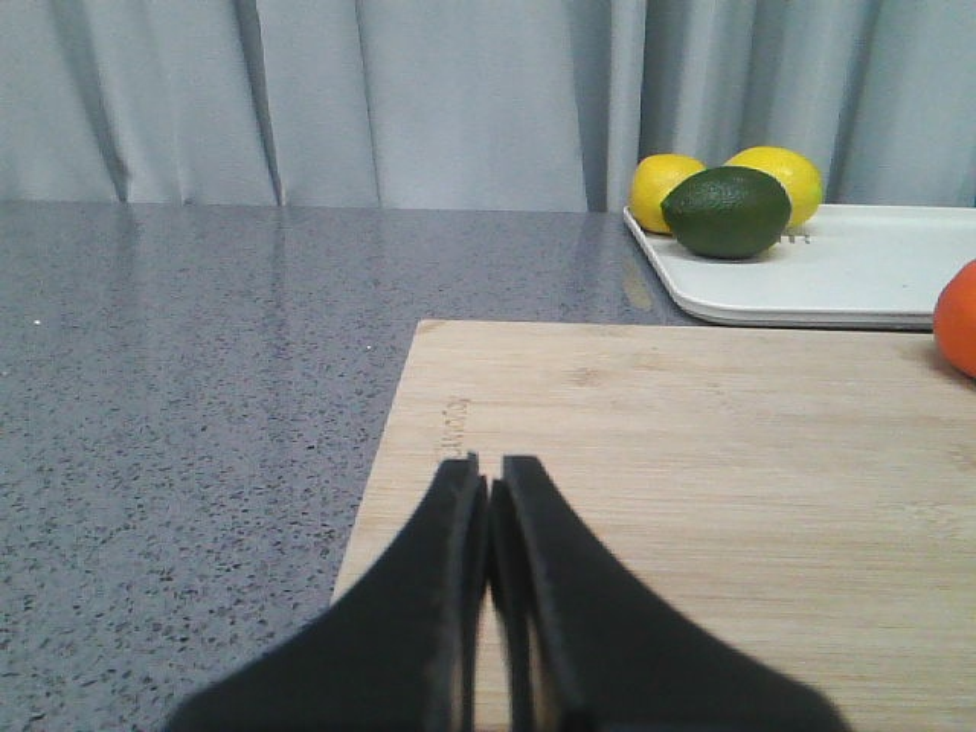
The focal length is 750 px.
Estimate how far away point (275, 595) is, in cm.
22.3
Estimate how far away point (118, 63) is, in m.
0.64
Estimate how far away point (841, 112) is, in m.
0.68
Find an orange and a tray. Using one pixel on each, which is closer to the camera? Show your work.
Orange: pixel (953, 319), depth: about 32.6 cm
Tray: pixel (865, 266), depth: about 53.0 cm
Comparison: 32.6 < 53.0
Closer to the camera: orange
